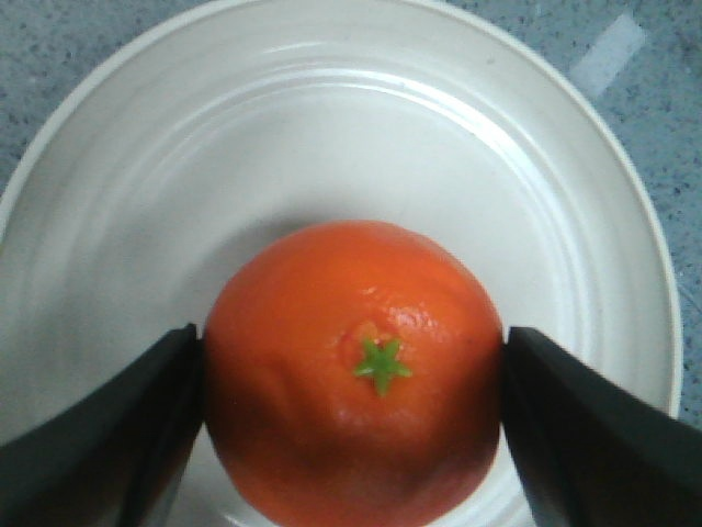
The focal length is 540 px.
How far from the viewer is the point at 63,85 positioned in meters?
0.159

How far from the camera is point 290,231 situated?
6.72 inches

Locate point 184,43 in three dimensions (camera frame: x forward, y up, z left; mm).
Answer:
(147, 53, 45)

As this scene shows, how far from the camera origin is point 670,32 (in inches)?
8.82

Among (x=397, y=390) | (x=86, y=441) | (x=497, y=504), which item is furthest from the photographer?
(x=497, y=504)

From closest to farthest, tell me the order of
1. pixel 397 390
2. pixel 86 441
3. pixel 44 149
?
pixel 86 441 < pixel 397 390 < pixel 44 149

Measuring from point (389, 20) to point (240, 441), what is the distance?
127 mm

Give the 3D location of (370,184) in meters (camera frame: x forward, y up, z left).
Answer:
(0.180, 0.018, -0.006)

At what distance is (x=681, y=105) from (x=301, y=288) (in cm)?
19.5

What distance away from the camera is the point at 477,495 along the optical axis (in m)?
0.171

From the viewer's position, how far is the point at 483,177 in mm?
189

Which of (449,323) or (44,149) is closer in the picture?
(449,323)

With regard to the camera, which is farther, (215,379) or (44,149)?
(44,149)

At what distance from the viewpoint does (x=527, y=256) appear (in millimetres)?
190

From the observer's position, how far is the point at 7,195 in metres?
0.144

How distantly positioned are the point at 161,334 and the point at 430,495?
0.091m

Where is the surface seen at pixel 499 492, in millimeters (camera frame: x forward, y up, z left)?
(173, -81, -47)

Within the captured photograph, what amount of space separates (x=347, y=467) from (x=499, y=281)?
108mm

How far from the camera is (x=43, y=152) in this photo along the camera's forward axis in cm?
14.3

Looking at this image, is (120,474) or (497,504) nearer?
(120,474)

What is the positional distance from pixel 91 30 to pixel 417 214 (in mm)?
116

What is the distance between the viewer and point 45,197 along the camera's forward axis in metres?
0.148

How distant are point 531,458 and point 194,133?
0.421ft
